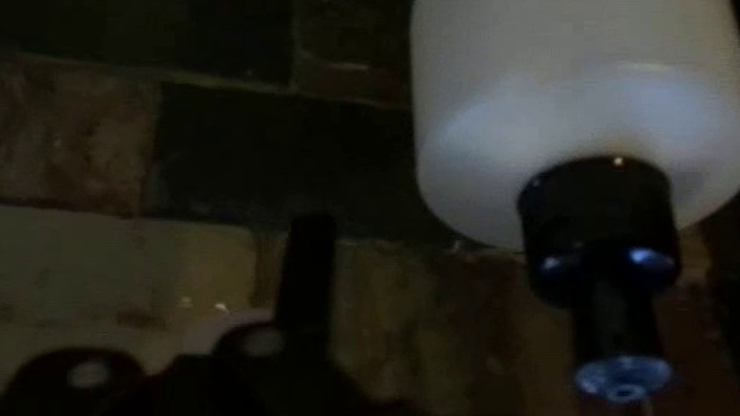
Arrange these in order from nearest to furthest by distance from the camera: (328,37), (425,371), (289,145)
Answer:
(425,371) < (289,145) < (328,37)

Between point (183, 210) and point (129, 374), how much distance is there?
153mm

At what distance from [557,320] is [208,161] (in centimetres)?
10.1

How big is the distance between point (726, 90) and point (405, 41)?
148 mm

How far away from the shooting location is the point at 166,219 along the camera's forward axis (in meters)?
0.264

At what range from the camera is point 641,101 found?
0.171 metres

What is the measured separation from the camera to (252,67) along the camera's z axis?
29.4cm

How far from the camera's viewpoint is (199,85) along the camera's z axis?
28.7 cm

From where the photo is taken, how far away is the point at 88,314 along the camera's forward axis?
0.245m

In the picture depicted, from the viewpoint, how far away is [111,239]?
257 millimetres

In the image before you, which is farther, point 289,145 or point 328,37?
point 328,37

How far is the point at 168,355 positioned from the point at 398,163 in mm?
84

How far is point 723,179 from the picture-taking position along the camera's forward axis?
184 millimetres

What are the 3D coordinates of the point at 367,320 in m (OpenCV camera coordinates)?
(-0.001, 0.028, 0.262)

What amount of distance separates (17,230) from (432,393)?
108 millimetres

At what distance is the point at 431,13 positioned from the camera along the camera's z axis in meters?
0.196

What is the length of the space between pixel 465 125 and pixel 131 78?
13.2cm

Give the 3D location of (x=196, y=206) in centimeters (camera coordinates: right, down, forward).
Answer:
(-4.4, 0.0, 26.7)

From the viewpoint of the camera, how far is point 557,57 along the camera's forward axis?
0.173 metres

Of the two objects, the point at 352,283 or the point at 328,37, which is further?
the point at 328,37

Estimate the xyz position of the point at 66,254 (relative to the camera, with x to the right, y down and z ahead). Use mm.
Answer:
(-73, 11, 252)

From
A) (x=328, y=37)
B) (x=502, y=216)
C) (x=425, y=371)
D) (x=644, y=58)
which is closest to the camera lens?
(x=644, y=58)

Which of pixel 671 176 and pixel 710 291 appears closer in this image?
pixel 671 176
